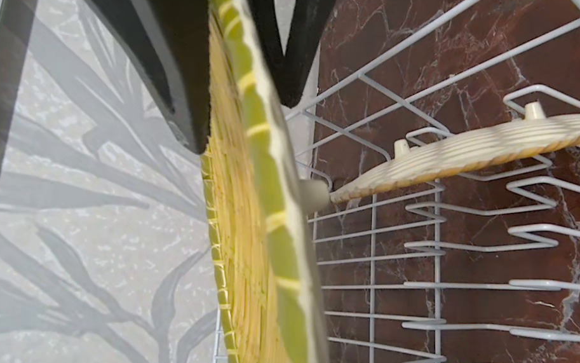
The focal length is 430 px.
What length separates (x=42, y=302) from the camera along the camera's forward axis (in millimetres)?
463

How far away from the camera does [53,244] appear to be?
0.477 metres

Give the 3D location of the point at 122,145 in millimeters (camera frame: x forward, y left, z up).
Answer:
(529, 197, 38)

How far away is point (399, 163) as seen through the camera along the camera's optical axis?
20.9cm

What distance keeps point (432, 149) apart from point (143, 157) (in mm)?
416

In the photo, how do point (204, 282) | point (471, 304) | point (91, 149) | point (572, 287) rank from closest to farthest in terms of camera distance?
point (572, 287) → point (471, 304) → point (91, 149) → point (204, 282)

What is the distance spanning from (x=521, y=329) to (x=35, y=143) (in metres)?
0.497

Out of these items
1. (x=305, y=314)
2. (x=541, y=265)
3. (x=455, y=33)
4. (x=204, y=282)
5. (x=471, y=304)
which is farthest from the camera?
(x=204, y=282)

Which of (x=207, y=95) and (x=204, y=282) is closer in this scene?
(x=207, y=95)

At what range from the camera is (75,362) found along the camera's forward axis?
18.36 inches

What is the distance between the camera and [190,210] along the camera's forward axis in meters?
0.553

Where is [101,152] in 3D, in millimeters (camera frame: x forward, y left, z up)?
(516, 215, 30)

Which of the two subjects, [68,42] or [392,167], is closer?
[392,167]

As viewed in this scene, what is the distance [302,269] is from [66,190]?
0.491m

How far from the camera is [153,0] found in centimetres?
9.7

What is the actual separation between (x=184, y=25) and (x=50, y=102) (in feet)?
1.514

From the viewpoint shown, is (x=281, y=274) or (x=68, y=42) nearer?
(x=281, y=274)

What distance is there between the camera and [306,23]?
14.7 centimetres

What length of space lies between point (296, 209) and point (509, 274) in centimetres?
30.1

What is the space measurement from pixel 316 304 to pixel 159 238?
1.616ft

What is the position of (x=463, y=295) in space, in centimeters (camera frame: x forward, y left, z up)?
(34.2, -14.5, -8.9)

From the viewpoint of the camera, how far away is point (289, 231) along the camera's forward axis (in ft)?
0.219

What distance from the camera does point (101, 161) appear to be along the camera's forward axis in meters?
0.515
